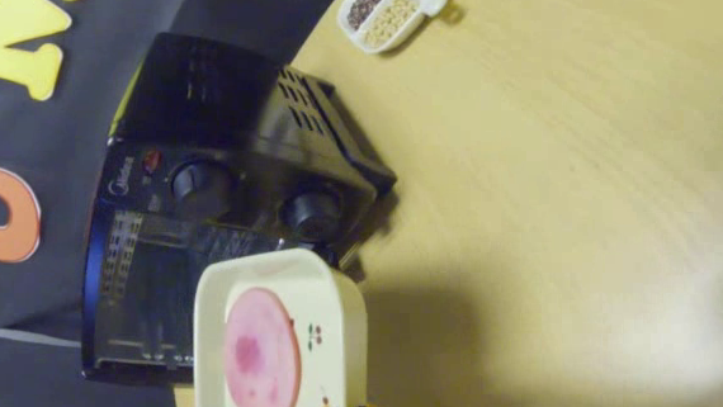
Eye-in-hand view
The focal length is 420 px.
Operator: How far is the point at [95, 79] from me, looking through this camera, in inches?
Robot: 20.5 inches
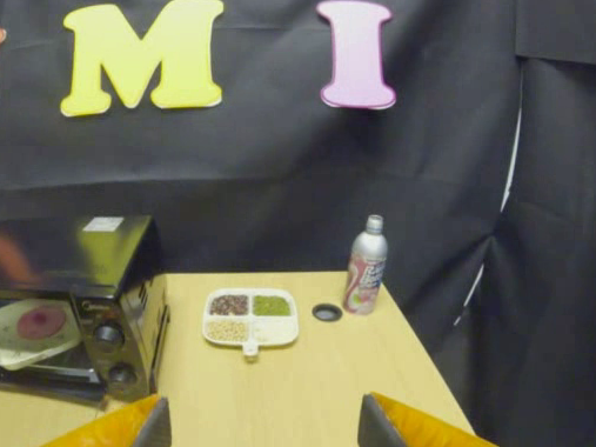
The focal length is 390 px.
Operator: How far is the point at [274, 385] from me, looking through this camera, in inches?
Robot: 18.3 inches
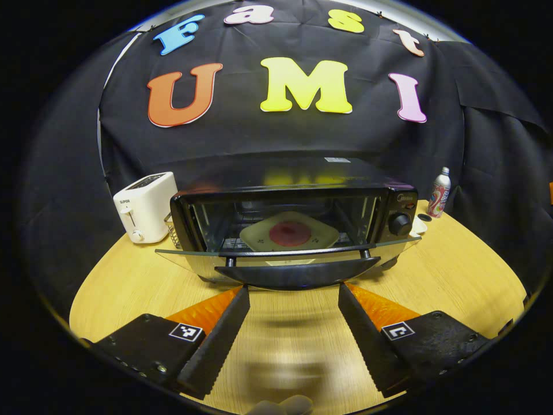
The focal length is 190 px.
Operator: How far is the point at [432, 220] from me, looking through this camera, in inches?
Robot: 15.8 inches
